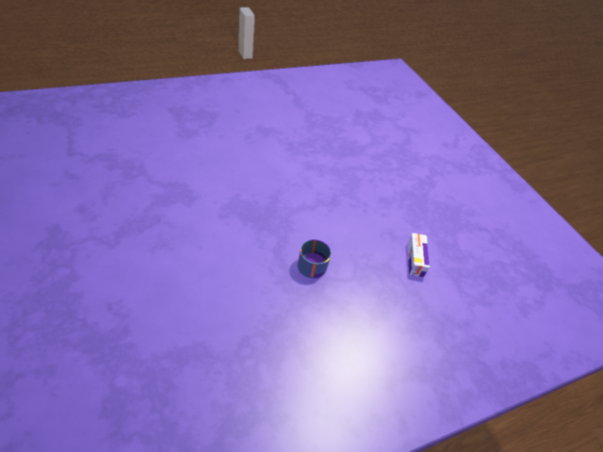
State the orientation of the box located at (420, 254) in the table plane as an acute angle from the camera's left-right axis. 83 degrees
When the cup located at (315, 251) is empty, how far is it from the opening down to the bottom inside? 3.2 centimeters
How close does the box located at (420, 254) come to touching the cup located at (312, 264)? 12.9 centimeters
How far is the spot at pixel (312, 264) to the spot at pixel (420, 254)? 17.5 centimeters
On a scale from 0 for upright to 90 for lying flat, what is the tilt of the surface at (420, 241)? 90 degrees
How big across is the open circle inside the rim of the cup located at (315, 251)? 4.4 centimeters
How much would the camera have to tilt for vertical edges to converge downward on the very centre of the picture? 43 degrees
